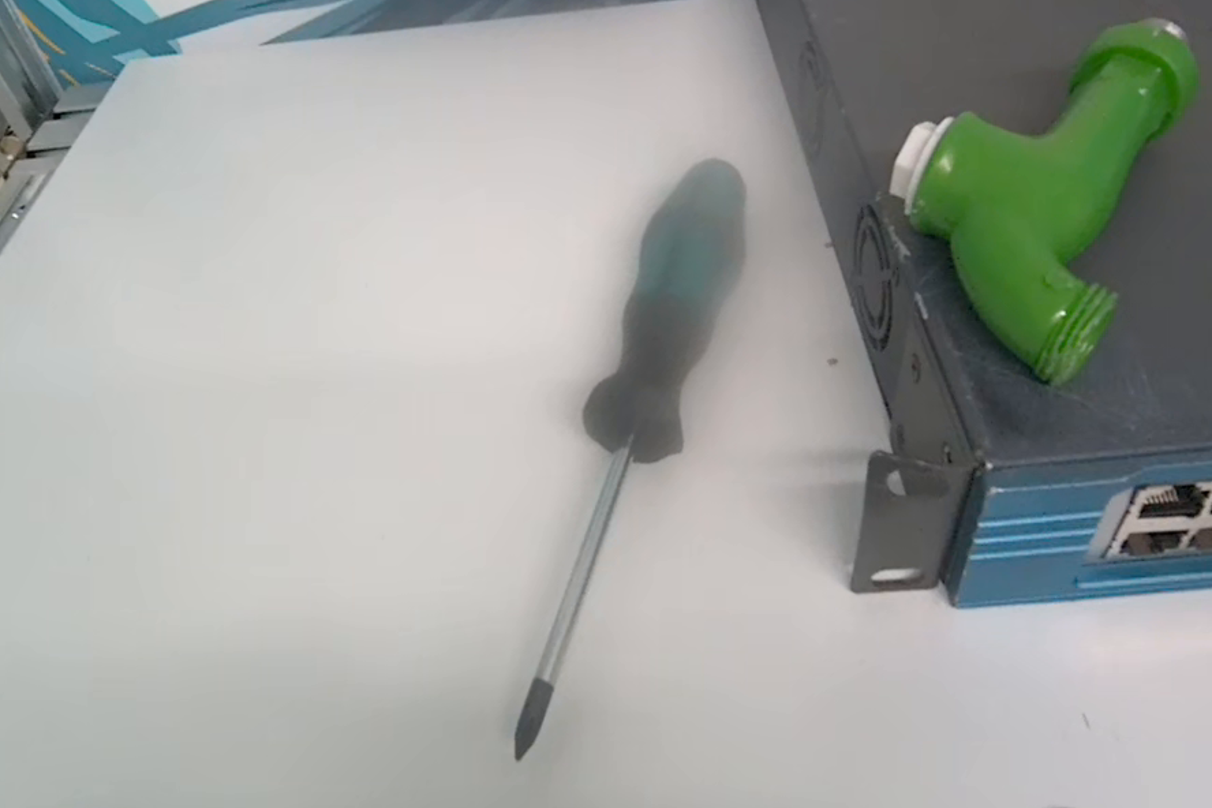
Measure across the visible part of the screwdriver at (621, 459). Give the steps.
True size ≈ 16.4 cm
Opposite edges: (523, 758), (721, 160)
Size in the image = sqrt((721 - 523)^2 + (758 - 160)^2) = 630 px
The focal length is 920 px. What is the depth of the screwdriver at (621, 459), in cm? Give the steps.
Distance = focal length * true size / size in the image = 920 * 16.4 / 630 = 23.9 cm
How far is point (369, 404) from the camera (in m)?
0.266
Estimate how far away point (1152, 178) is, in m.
0.222
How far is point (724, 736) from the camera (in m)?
0.191
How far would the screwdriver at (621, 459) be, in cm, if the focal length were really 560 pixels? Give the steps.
Distance = focal length * true size / size in the image = 560 * 16.4 / 630 = 14.6 cm
